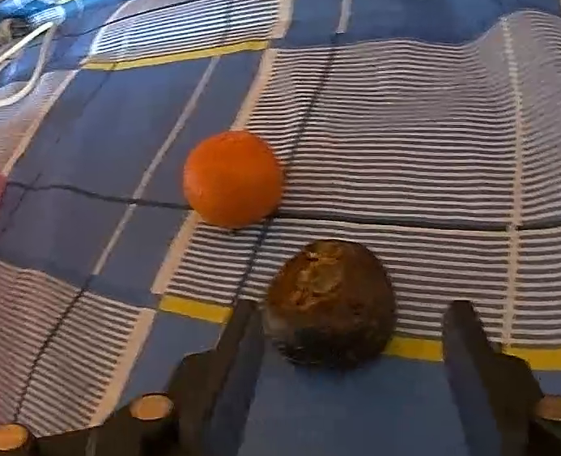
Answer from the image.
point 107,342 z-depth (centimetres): 19.1
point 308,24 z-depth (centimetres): 26.1
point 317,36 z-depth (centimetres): 25.5
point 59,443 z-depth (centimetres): 8.0
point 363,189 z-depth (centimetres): 19.2
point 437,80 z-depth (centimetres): 20.8
